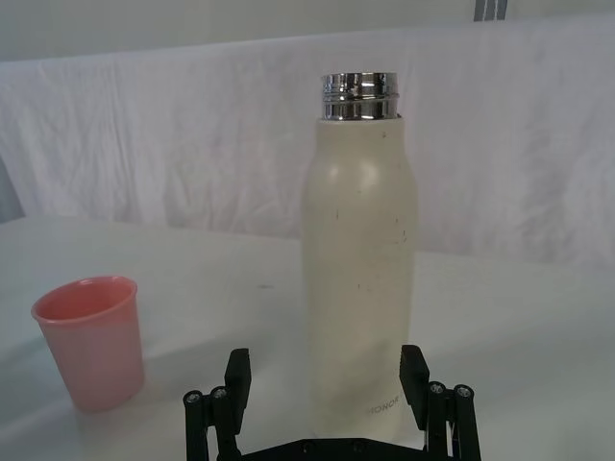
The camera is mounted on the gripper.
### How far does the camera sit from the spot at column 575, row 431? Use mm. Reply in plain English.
Relative to the camera, the spot at column 575, row 431 sits at a depth of 248 millimetres.

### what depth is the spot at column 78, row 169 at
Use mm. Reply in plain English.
From the lens, the spot at column 78, row 169 is about 791 millimetres away.

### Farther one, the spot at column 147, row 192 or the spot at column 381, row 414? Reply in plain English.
Of the spot at column 147, row 192 and the spot at column 381, row 414, the one sitting further away is the spot at column 147, row 192.

